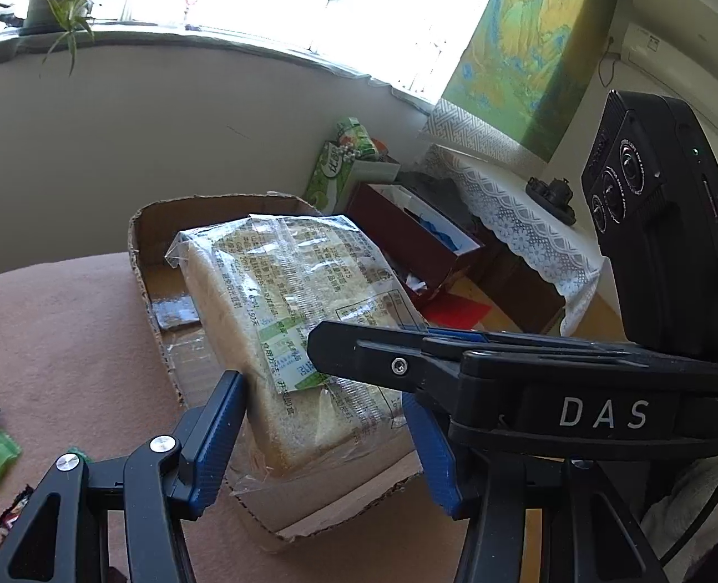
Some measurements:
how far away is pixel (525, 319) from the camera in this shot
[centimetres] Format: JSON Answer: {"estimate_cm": 129.1}
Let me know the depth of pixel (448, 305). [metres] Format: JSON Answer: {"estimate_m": 0.840}
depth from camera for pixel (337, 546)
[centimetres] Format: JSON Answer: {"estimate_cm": 16.3}
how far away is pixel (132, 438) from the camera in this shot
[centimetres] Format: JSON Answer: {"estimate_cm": 15.9}
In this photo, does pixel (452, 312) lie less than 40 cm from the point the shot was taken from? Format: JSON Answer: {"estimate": false}
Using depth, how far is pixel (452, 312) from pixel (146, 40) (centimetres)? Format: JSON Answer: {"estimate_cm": 86.5}
